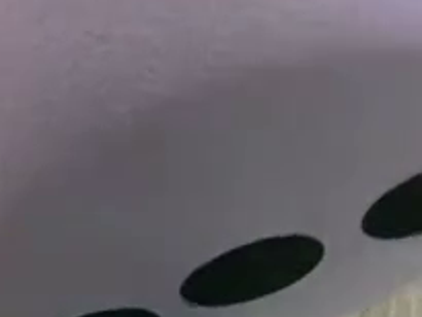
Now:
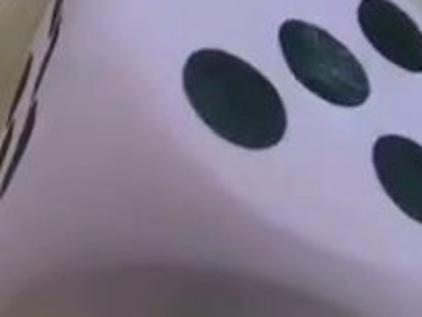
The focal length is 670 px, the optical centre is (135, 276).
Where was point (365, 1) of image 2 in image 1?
out of view
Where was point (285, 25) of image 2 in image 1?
out of view
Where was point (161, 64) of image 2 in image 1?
out of view
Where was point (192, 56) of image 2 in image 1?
out of view
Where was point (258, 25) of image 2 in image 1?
out of view
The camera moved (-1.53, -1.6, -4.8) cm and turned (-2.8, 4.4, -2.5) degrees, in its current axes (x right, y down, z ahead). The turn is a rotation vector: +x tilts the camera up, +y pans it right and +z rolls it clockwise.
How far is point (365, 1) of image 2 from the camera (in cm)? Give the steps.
Match in image 1: out of view, so can't triangulate
Depth ≈ 11.6 cm
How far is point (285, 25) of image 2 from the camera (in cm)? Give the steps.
Match in image 1: out of view, so can't triangulate
Depth ≈ 10.2 cm
